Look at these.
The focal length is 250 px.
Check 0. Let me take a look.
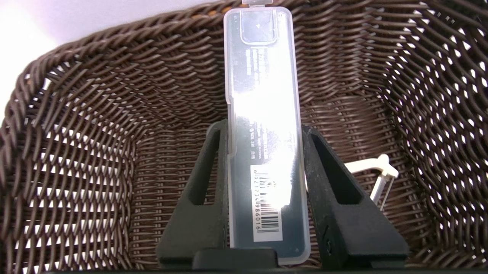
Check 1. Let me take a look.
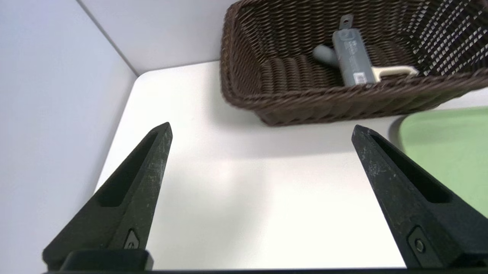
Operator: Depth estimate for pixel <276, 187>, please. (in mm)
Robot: Approximately 309 mm.
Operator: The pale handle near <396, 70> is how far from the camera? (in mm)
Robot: It's about 337 mm away.
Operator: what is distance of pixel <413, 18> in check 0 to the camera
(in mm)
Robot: That's 153 mm.
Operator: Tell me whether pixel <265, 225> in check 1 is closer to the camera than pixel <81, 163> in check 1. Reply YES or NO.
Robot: YES
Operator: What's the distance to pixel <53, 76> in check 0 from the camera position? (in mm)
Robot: Approximately 180 mm.
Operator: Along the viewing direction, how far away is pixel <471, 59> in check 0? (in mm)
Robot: I'd estimate 131 mm.
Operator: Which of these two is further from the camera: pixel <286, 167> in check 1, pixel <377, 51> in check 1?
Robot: Pixel <377, 51> in check 1 is more distant.
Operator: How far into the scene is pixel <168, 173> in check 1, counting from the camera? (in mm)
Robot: Roughly 356 mm.
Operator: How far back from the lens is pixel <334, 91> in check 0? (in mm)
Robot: That's 216 mm.
